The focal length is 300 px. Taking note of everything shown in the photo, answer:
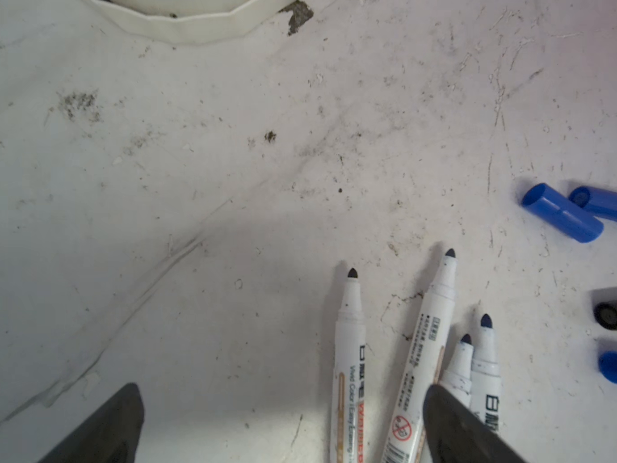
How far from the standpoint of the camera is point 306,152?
0.158 metres

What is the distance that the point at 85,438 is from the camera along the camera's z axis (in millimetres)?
66

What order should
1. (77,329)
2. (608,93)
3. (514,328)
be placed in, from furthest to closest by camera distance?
(608,93) → (514,328) → (77,329)

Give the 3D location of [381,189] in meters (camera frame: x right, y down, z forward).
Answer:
(0.037, -0.021, 0.161)

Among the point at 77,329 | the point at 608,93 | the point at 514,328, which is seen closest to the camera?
the point at 77,329

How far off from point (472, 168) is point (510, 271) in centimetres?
5.4

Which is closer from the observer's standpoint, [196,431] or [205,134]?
[196,431]

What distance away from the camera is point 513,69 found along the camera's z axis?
184 mm

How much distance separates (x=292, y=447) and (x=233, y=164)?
0.128 m

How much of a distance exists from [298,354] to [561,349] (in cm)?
13.3

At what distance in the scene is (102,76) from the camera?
0.490 feet

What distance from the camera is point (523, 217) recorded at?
0.170 metres

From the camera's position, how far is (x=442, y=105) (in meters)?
0.174

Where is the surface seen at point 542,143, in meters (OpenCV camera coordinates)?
(0.129, -0.046, 0.179)

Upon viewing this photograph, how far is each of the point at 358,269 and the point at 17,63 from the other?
20.2 centimetres

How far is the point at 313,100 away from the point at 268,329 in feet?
0.373

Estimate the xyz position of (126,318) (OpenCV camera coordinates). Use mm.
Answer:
(-85, 38, 134)

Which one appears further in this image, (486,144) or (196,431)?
(486,144)

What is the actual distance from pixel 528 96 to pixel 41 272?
27.1 centimetres

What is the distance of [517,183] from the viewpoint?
172 millimetres

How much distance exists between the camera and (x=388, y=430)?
0.139 metres

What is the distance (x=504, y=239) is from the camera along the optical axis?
166 millimetres

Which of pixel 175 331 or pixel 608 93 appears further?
pixel 608 93
